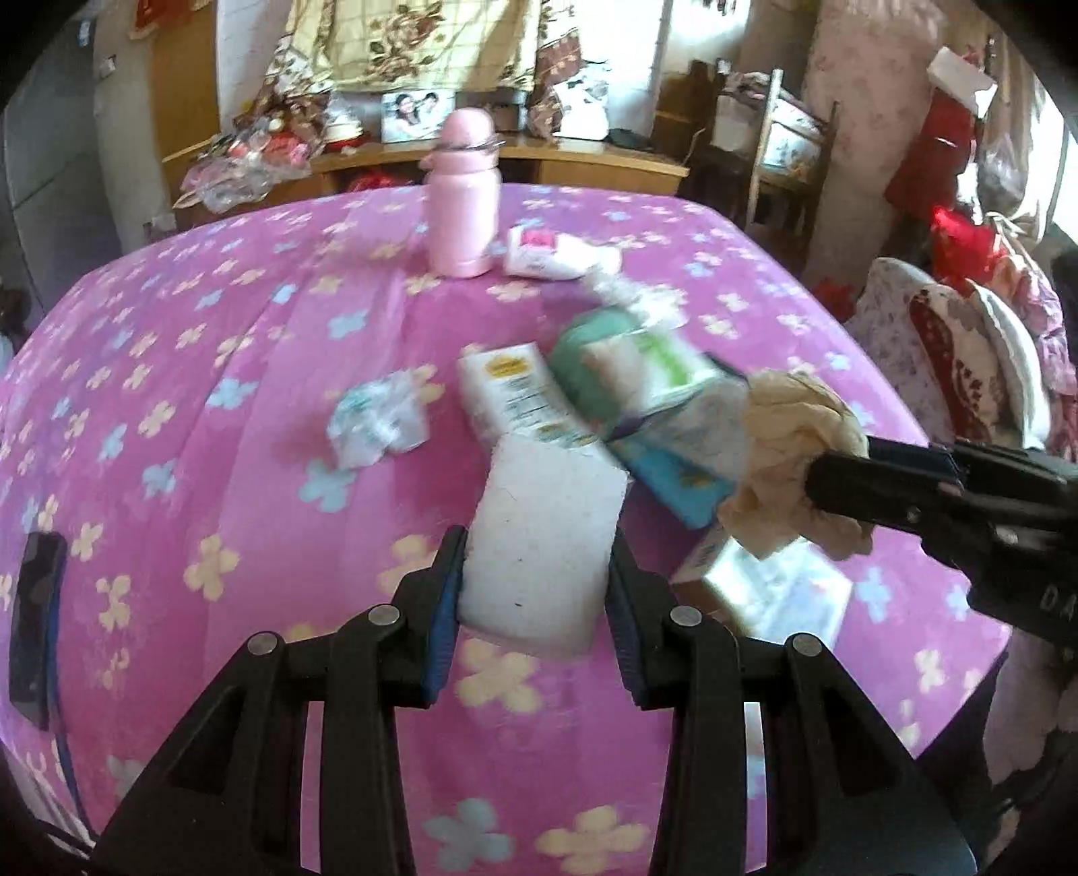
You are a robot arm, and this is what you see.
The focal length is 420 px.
Question: For my depth test, please say which of the pink flask and the white bottle is the farther object. Reply in plain English.
Answer: The white bottle, it's more distant.

Question: Quick one: is the white block at (540, 536) under 2 cm wide?
Answer: no

Question: the depth at the white block at (540, 536)? Reply in plain English.
Answer: I'd estimate 10.2 cm.

